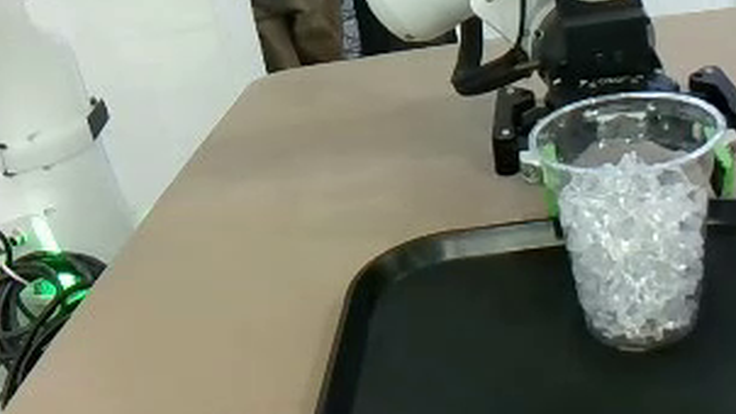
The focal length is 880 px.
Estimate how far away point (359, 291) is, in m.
0.49
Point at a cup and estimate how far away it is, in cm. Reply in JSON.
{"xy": [637, 232], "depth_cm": 38.5}
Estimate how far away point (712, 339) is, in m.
0.42
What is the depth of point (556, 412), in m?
0.39
